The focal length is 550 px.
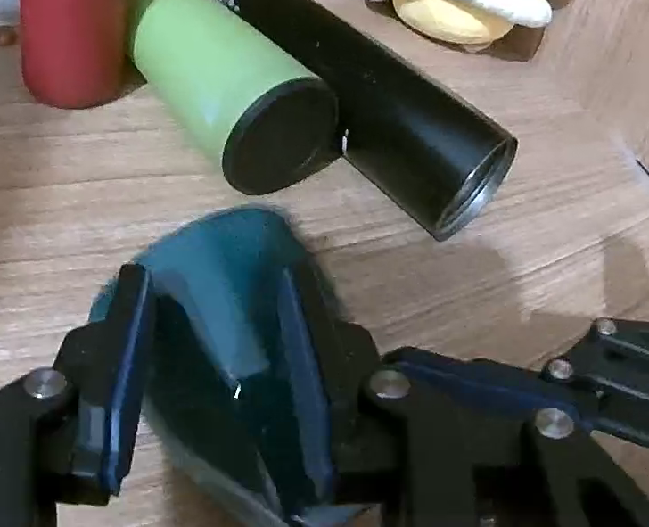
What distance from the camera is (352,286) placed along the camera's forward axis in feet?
0.817

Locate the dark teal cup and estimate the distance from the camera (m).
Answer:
(229,351), 0.134 m

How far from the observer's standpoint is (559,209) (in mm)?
340

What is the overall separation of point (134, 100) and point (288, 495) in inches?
9.79

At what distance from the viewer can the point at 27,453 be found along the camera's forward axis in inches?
2.53

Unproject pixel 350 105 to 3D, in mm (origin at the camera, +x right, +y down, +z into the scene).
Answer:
(14, -79, 269)

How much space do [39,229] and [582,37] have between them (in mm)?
476

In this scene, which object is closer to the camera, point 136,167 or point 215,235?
point 215,235

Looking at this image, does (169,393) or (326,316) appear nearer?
(326,316)

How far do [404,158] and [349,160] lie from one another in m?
0.047

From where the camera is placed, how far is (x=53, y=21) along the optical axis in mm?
230

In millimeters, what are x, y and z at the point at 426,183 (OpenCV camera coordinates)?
(49, -36, 255)

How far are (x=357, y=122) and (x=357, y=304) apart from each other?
0.092 m

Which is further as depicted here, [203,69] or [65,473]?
[203,69]

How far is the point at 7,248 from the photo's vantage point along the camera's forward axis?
0.668 ft

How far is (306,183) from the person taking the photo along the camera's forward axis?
0.288 m

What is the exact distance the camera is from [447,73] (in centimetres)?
43.5

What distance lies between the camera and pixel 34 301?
193 millimetres

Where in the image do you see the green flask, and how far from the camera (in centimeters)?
[229, 84], 23.2 centimeters
